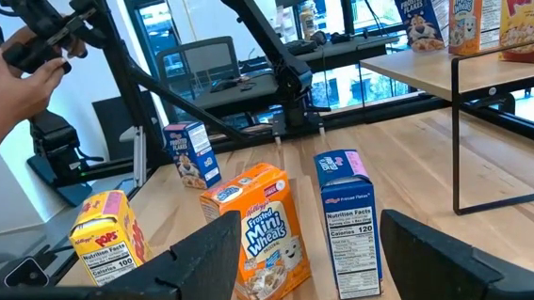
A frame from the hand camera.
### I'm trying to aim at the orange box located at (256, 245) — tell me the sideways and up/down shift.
Left 38 millimeters, down 104 millimeters.

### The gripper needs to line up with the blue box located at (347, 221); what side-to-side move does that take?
Right 38 millimeters.

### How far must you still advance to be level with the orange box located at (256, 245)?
137 millimeters.

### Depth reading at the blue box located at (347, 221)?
246 millimeters.

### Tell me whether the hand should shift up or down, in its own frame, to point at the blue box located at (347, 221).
Down.

